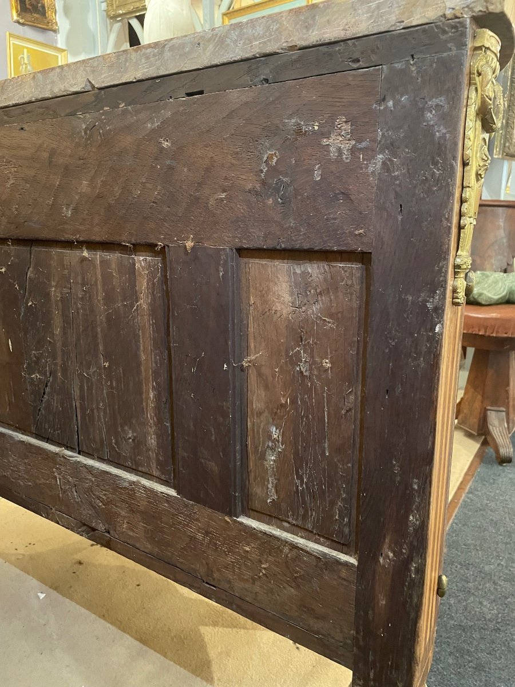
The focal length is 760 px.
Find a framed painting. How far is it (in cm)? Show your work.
Position in the image: (31, 55)
Endpoints: (7, 54), (67, 57)
Apparent size = √((67 − 7)² + (57 − 54)²) = 60 px
Physical size ≈ 34.0 cm
Depth = focal length × physical size ÷ apparent size = 760 × 34.0 ÷ 60 = 430.7 cm
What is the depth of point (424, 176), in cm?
177.1
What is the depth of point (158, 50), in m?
2.062
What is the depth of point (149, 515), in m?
2.463
